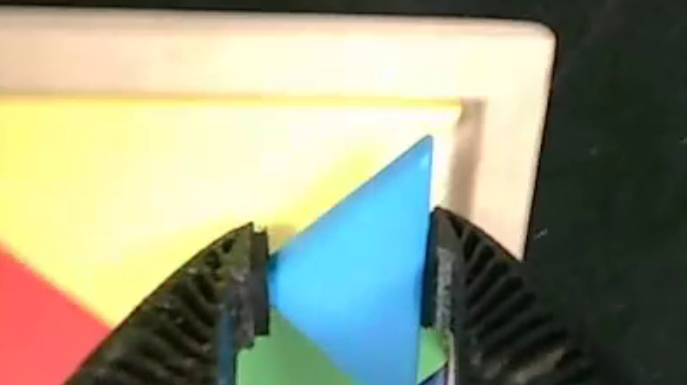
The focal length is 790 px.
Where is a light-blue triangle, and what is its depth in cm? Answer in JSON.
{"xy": [353, 288], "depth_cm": 12.8}
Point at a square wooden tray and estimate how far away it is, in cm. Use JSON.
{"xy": [194, 51], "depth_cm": 12.6}
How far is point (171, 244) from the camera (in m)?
0.141
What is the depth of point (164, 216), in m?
0.139
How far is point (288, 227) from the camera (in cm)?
14.3
